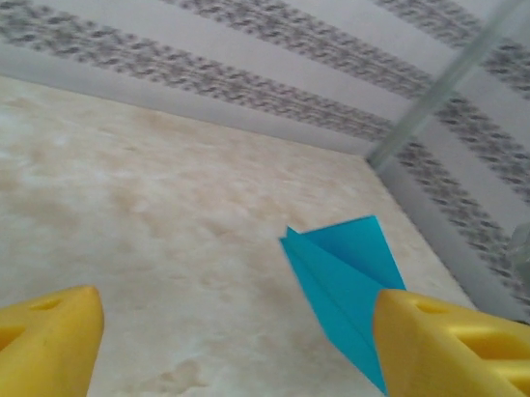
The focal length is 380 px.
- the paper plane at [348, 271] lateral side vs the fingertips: Right.
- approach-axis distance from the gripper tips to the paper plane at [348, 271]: 13 centimeters.
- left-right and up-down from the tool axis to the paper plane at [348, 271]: Right 7 centimeters and down 10 centimeters.
